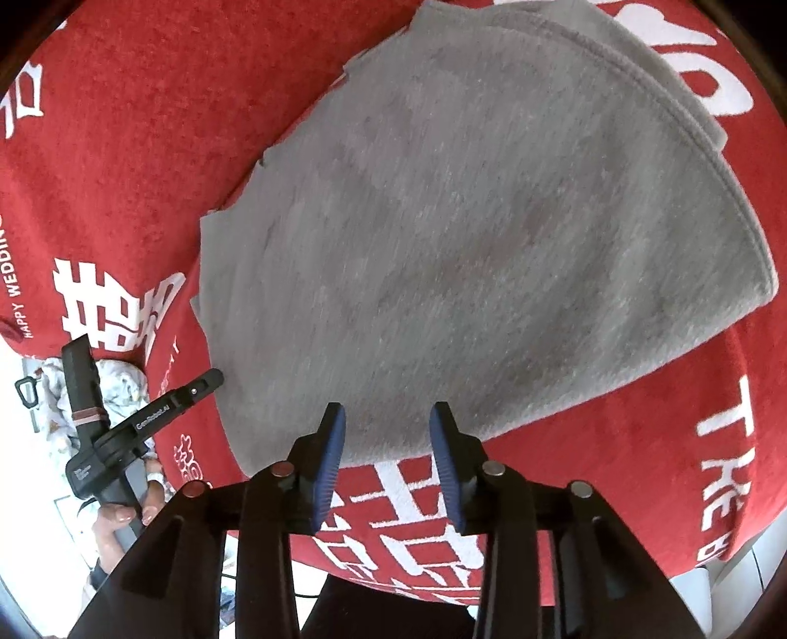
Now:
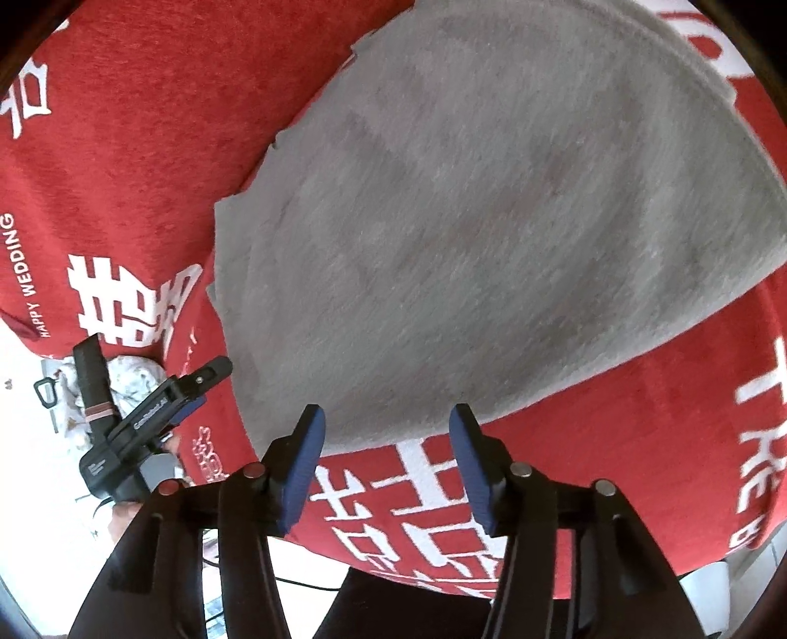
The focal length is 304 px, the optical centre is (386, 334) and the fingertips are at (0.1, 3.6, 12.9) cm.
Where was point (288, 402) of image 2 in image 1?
[273, 419]
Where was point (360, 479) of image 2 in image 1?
[340, 494]
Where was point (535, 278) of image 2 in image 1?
[506, 322]
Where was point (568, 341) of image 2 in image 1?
[534, 382]
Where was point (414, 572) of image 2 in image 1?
[392, 580]
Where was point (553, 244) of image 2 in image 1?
[526, 291]
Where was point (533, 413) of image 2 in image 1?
[501, 442]
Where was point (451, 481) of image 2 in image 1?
[425, 499]
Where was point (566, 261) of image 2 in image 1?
[537, 307]
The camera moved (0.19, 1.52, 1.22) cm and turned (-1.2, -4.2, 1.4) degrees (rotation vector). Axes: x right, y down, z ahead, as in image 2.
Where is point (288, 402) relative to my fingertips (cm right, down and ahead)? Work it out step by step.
In image 1: (273, 419)
Lens distortion: too large to triangulate
Depth ≈ 21.7 cm
Right of the camera ≈ -7.4 cm
Down from the camera ≈ 5.1 cm
From the fingertips = (right, down, depth) - fingertips = (-7.4, 5.1, 21.7) - (0.1, 3.6, 12.9) = (-7.5, 1.5, 8.8) cm
Would the fingertips close on that exact spot? no
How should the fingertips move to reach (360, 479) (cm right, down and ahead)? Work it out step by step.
In image 1: (340, 494)
Lens distortion: too large to triangulate
Depth ≈ 21.4 cm
Right of the camera ≈ -1.9 cm
Down from the camera ≈ 11.1 cm
From the fingertips = (right, down, depth) - fingertips = (-1.9, 11.1, 21.4) - (0.1, 3.6, 12.9) = (-2.0, 7.5, 8.5) cm
Would the fingertips close on that exact spot? no
